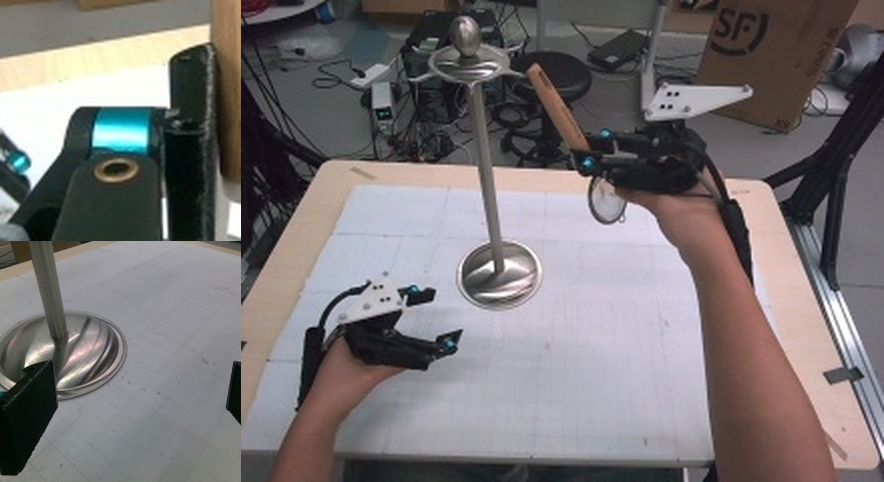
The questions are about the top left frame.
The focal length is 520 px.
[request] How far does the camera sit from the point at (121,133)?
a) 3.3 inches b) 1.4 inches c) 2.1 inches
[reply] a
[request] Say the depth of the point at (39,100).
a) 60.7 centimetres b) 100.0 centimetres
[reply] a
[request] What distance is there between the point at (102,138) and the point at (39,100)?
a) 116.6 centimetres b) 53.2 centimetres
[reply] b
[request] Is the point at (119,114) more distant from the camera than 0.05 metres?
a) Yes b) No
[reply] a
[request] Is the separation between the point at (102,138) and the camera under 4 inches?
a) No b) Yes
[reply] b
